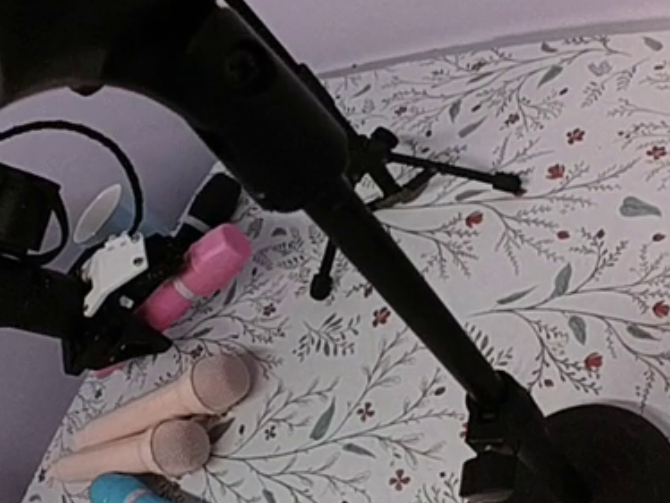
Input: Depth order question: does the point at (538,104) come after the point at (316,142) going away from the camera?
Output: Yes
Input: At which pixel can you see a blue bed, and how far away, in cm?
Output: The camera can't see the blue bed from here.
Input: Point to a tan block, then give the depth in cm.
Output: I can't answer that: there isn't a tan block in the photo.
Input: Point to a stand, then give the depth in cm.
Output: (581,500), 27 cm
